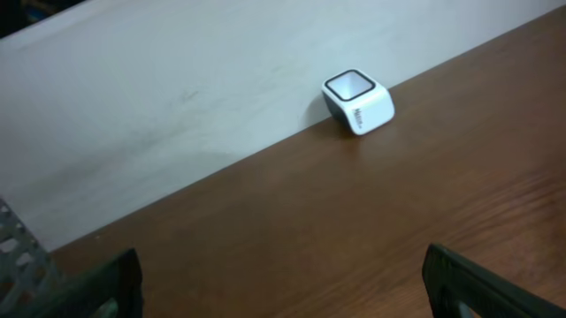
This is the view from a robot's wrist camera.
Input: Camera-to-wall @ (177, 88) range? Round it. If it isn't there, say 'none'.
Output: 56 cm
